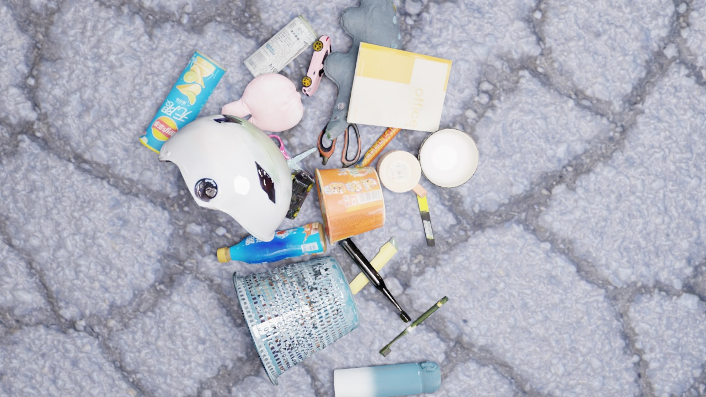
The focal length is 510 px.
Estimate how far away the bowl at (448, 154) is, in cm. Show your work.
Edge pixels: (418, 157), (479, 157)
True size across the view ~ 12.1 cm
Apparent size = 479 - 418 = 61 px
Depth = focal length * true size / apparent size = 510 * 12.1 / 61 = 101.2 cm
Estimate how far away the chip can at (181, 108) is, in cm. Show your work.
Edge pixels: (211, 59), (152, 151)
True size across the view ~ 21.5 cm
Apparent size = sqrt((211 - 152)**2 + (151 - 59)**2) = 109 px
Depth = focal length * true size / apparent size = 510 * 21.5 / 109 = 100.6 cm
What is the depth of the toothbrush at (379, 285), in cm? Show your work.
Edge pixels: (343, 239), (410, 320)
True size across the view ~ 21.4 cm
Apparent size = sqrt((410 - 343)**2 + (320 - 239)**2) = 105 px
Depth = focal length * true size / apparent size = 510 * 21.4 / 105 = 103.9 cm
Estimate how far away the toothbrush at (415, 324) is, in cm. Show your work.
Edge pixels: (381, 354), (447, 297)
True size across the view ~ 18.4 cm
Apparent size = sqrt((447 - 381)**2 + (354 - 297)**2) = 87 px
Depth = focal length * true size / apparent size = 510 * 18.4 / 87 = 107.9 cm
